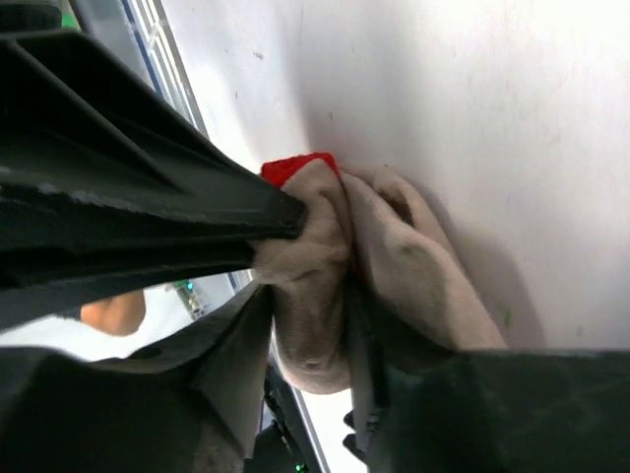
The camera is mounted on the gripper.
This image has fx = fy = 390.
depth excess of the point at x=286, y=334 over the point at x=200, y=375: 61 mm.
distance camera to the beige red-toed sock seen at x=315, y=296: 123 mm.
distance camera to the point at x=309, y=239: 117 mm.
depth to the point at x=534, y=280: 85 mm.
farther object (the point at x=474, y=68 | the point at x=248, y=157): The point at x=248, y=157.
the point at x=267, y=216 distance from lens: 108 mm.
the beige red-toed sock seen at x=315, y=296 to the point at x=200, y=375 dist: 58 mm.
